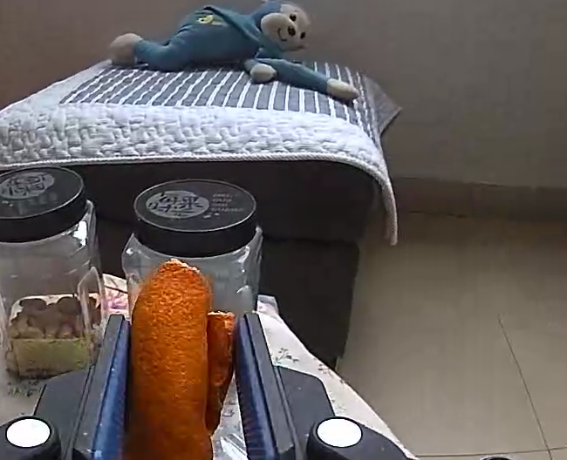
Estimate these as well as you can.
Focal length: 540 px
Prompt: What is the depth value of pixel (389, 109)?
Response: 106.6 centimeters

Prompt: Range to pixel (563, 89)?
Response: 119.0 centimeters

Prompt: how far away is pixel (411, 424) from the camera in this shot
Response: 73.9 centimeters

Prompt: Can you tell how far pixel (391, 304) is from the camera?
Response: 99.6 centimeters

